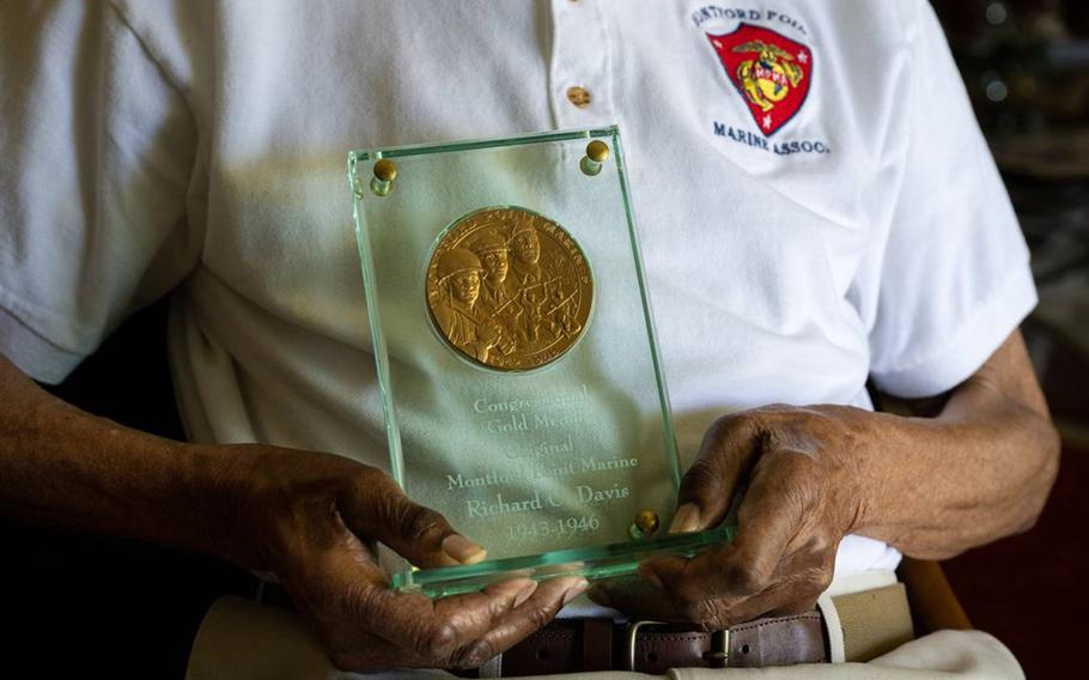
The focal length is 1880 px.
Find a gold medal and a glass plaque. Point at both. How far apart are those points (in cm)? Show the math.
Gold medal: pixel (509, 289), depth ≈ 84.5 cm
Glass plaque: pixel (517, 353), depth ≈ 84.7 cm
Difference in the image plane ≈ 2.9 cm
Depth difference = 84.7 − 84.5 = 0.2 cm
Total distance = √(difference in the image plane² + depth difference²) = √(2.9² + 0.2²) = 2.9 cm
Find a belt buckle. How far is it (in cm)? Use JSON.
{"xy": [710, 655], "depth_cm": 91.0}
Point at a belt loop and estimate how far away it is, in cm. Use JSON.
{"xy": [832, 627], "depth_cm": 94.1}
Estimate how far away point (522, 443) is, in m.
0.84
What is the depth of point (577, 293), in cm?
86.1
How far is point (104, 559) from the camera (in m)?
1.00
